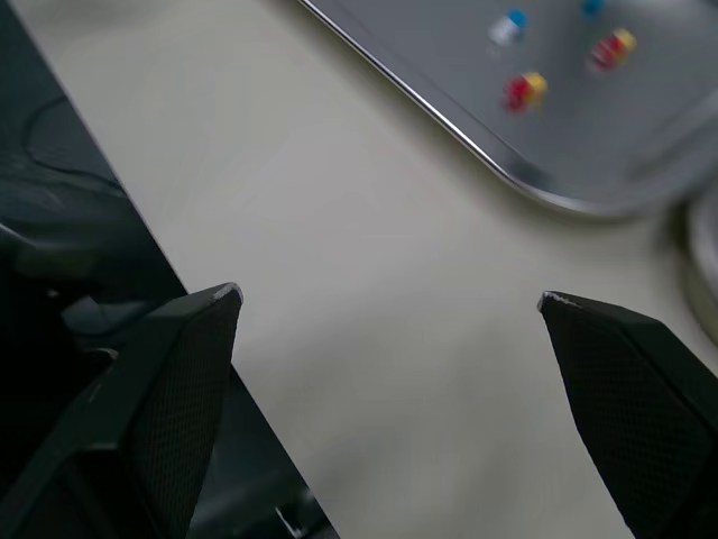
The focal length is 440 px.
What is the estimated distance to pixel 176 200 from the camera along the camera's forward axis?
0.19 meters

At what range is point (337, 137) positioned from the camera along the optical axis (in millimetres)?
202

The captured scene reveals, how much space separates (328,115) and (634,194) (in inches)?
5.26

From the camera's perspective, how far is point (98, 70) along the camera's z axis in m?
0.23

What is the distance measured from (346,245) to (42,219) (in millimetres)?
332

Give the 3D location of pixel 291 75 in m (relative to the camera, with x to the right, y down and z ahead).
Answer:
(-0.035, -0.099, 0.221)

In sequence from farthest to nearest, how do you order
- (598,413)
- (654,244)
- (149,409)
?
1. (654,244)
2. (598,413)
3. (149,409)

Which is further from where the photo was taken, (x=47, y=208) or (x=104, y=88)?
(x=47, y=208)

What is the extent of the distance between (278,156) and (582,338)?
0.15 meters

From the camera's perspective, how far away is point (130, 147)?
206 millimetres

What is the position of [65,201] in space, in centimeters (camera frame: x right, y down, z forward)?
(-27.6, -6.5, 40.6)

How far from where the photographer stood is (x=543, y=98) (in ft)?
0.67

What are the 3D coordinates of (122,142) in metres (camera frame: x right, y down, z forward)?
(-0.114, -0.062, 0.208)

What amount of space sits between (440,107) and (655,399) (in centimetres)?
14.2

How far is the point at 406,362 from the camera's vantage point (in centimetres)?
15.3

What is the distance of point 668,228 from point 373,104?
5.32 inches

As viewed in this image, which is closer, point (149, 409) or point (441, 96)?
point (149, 409)

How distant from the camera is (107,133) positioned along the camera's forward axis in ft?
0.69

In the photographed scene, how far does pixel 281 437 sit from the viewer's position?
14.7 cm

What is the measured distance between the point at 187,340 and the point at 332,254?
0.349ft

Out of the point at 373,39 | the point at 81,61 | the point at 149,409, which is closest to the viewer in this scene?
the point at 149,409

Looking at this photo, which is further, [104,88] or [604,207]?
[104,88]

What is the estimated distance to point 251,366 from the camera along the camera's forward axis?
15.7 cm
